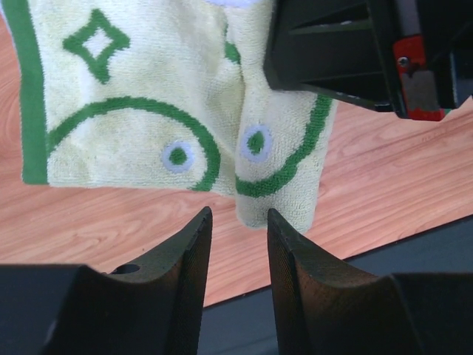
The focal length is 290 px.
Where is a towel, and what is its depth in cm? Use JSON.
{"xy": [146, 94], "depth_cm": 16.3}
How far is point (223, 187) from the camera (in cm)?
17.9
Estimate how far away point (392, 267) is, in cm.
20.3
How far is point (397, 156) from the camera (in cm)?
18.5
